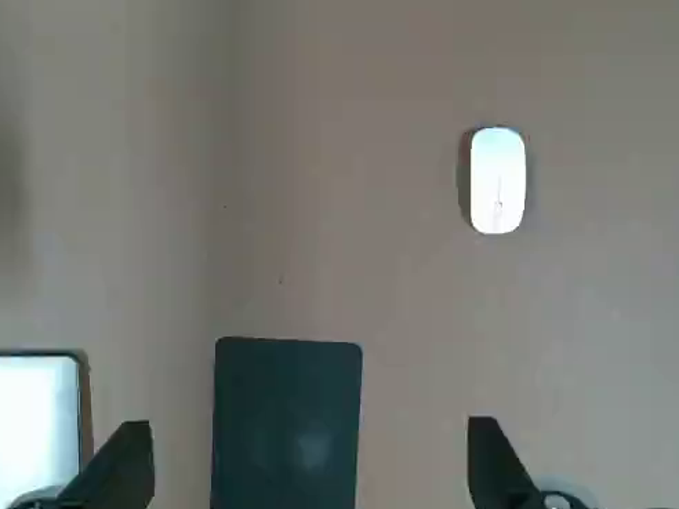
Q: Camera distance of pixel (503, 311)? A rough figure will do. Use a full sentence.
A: The range from the camera to pixel (503, 311) is 23 in.
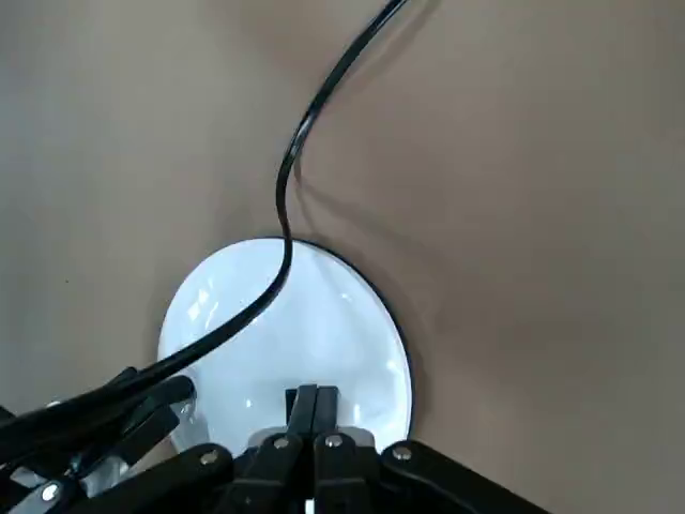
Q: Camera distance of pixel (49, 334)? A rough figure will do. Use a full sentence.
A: The range from the camera to pixel (49, 334) is 11 in.
